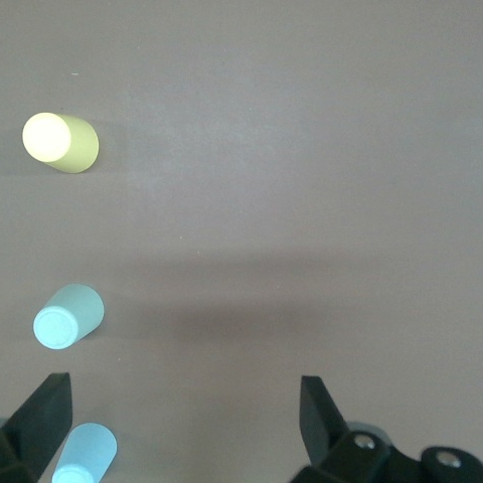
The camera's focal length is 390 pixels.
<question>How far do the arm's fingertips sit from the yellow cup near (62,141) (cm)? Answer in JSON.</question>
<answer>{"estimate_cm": 37.3}</answer>
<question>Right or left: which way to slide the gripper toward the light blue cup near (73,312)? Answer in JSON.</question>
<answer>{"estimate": "left"}</answer>
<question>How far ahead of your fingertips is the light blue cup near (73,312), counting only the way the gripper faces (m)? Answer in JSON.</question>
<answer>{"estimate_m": 0.323}</answer>
